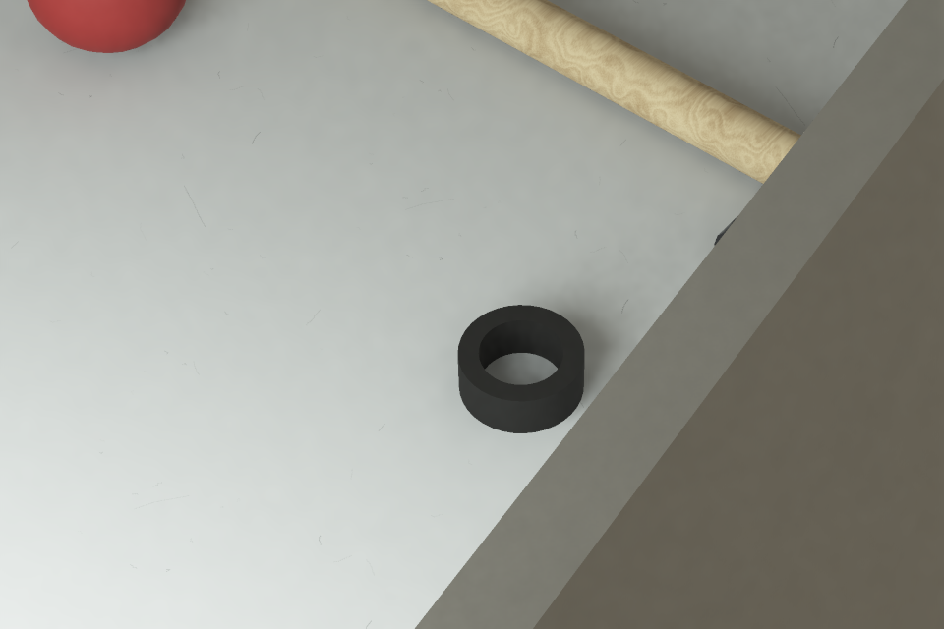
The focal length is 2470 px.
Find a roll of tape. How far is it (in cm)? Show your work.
Location: (525, 399)
Opposite edges: (458, 369), (583, 369)
Size in the image = 583 - 458 = 125 px
True size ≈ 4.7 cm
Distance = focal length * true size / size in the image = 2470 * 4.7 / 125 = 92.9 cm
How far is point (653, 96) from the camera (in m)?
1.015
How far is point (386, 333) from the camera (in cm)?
96.0
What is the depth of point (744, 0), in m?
1.085
